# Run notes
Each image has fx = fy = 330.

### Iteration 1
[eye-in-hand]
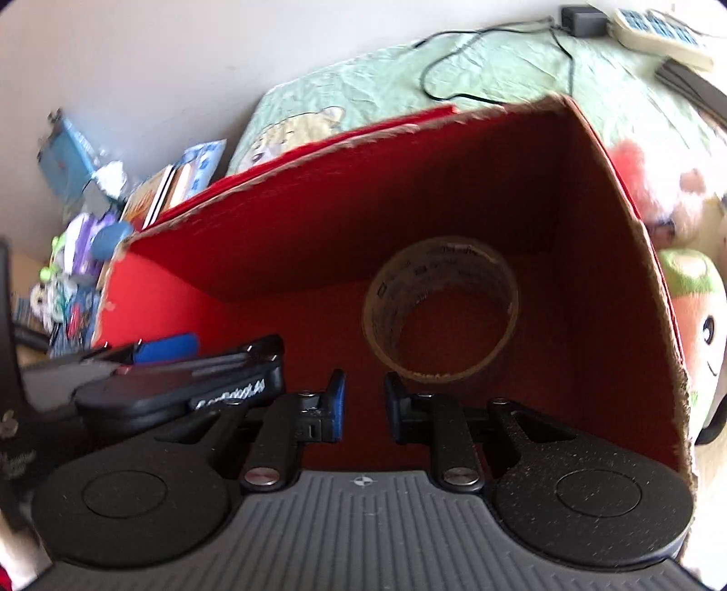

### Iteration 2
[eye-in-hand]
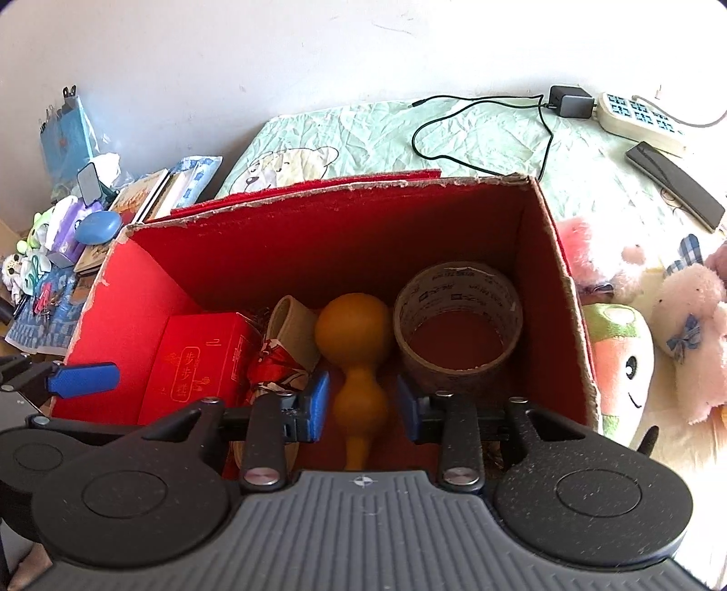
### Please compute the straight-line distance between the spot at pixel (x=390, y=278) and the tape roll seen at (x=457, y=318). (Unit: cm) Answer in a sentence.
A straight line from the spot at pixel (x=390, y=278) to the tape roll seen at (x=457, y=318) would be 6.1 cm long.

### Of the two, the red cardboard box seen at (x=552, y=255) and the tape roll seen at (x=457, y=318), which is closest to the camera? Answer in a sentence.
Measured from the camera, the closer of the red cardboard box seen at (x=552, y=255) and the tape roll seen at (x=457, y=318) is the red cardboard box.

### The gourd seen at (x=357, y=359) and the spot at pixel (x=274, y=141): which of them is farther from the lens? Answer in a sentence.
When the gourd seen at (x=357, y=359) and the spot at pixel (x=274, y=141) are compared by camera distance, the farther is the spot at pixel (x=274, y=141).

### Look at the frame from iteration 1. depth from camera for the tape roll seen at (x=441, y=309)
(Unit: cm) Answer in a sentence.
The tape roll seen at (x=441, y=309) appears at a camera distance of 21.4 cm.

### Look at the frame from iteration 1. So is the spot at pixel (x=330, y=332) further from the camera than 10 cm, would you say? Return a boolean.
true

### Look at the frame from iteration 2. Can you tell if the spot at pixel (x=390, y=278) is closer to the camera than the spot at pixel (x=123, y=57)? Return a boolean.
true

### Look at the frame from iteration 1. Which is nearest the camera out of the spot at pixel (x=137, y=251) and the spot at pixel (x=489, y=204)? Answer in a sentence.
Of the two, the spot at pixel (x=137, y=251) and the spot at pixel (x=489, y=204), the one nearest the camera is the spot at pixel (x=489, y=204).

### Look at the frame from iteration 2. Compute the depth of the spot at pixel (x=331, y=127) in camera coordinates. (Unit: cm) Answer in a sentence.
The spot at pixel (x=331, y=127) appears at a camera distance of 45.4 cm.

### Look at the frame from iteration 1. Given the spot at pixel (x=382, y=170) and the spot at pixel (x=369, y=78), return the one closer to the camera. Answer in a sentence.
In the depth comparison of the spot at pixel (x=382, y=170) and the spot at pixel (x=369, y=78), the closer one is the spot at pixel (x=382, y=170).

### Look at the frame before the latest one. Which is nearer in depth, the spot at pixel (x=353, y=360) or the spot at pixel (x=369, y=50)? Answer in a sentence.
Of the two, the spot at pixel (x=353, y=360) and the spot at pixel (x=369, y=50), the one nearest the camera is the spot at pixel (x=353, y=360).

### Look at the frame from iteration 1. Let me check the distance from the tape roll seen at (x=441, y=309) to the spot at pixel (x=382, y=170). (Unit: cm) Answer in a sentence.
A straight line from the tape roll seen at (x=441, y=309) to the spot at pixel (x=382, y=170) would be 10.0 cm long.

